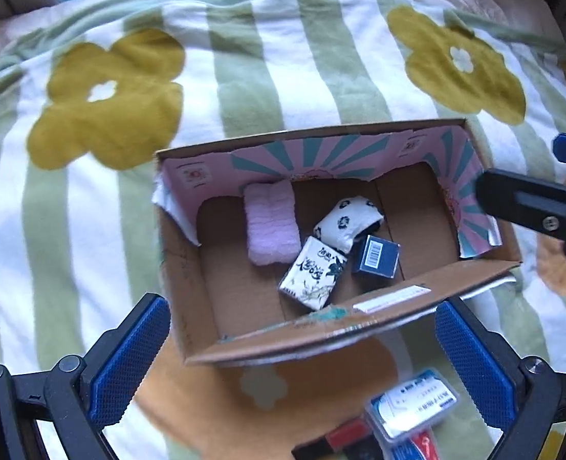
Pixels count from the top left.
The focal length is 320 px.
In this photo, of the spot at pixel [276, 455] and the spot at pixel [55, 65], the more distant one is the spot at pixel [55, 65].
The direct distance between the spot at pixel [277, 382] and the spot at pixel [436, 288] works out to 0.179m.
In camera coordinates, the spot at pixel [277, 382] has a depth of 0.294m.
The distance from the spot at pixel [55, 65] to the spot at pixel [434, 394] is 0.699m.
The z-distance from the camera to the spot at pixel [434, 394] is 0.261m.
The camera is separated from the spot at pixel [426, 68] by 0.404m.
The spot at pixel [276, 455] and the spot at pixel [135, 288] are 0.225m apart.
Measured from the camera, the spot at pixel [436, 288] is 0.257m away.
